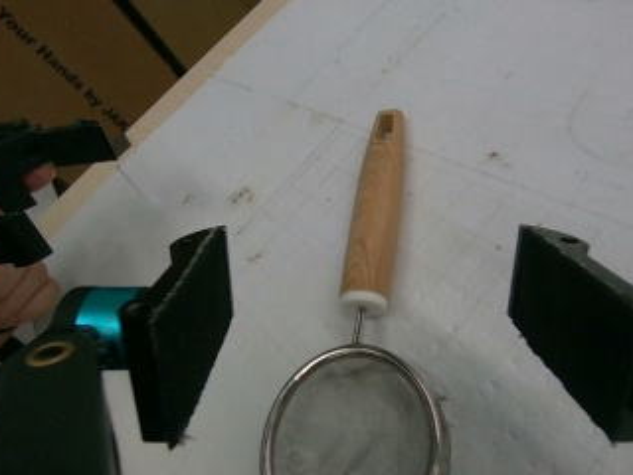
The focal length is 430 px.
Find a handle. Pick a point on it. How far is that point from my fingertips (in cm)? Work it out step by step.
Where the fingertips would meet: at (359, 262), depth ≈ 11.2 cm
Handle: at (376, 212), depth ≈ 20.1 cm
Forward = object depth - fingertip depth = 20.1 - 11.2 = 8.9 cm
Right of the fingertips ≈ 1.5 cm
Down from the fingertips ≈ -1.8 cm
Total distance = √(forward² + right² + down²) = √(8.9² + 1.5² + (-1.8)²) = 9.2 cm
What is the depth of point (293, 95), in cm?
32.7
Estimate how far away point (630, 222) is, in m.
0.16
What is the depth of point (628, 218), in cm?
16.5
